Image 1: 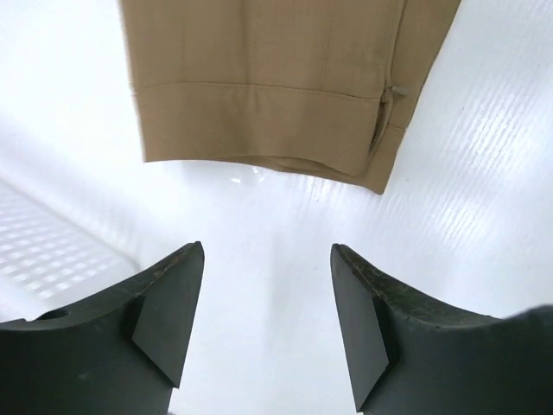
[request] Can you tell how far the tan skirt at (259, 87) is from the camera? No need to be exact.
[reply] ~22 cm
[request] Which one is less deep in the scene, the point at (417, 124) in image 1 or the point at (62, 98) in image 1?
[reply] the point at (417, 124) in image 1
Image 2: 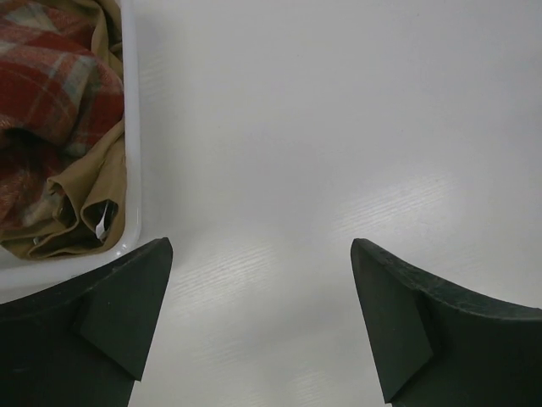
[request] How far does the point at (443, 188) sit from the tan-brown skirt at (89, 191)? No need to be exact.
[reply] ~38 cm
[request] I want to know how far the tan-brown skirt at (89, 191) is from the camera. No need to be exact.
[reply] ~29 cm
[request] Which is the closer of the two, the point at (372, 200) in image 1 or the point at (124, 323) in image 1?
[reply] the point at (124, 323) in image 1
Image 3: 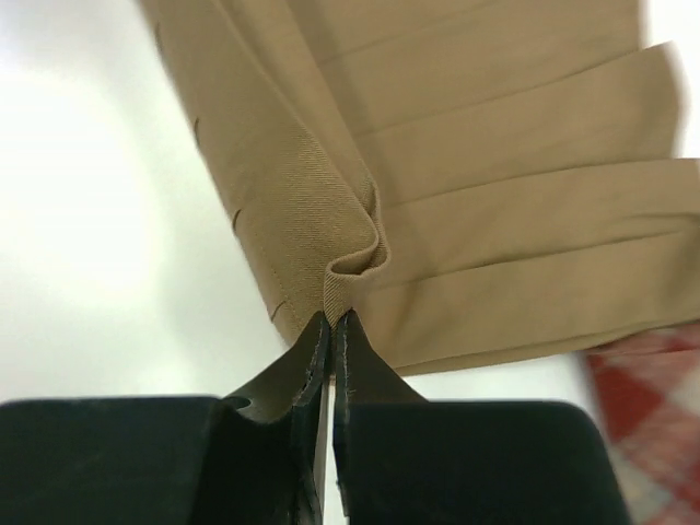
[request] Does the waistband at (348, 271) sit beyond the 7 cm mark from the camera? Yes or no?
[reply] yes
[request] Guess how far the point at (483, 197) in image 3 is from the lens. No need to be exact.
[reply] ~28 cm
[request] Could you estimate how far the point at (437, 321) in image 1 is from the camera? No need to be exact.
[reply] ~6 cm
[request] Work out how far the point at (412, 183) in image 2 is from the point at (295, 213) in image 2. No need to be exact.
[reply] ~15 cm
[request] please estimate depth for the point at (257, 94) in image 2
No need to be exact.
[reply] ~43 cm
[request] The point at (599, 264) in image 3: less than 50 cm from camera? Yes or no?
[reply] yes
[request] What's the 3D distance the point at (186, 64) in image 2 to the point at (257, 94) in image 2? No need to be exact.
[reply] ~10 cm
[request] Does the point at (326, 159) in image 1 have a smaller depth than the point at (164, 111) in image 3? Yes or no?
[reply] yes
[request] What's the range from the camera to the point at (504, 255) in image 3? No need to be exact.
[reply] ~28 cm
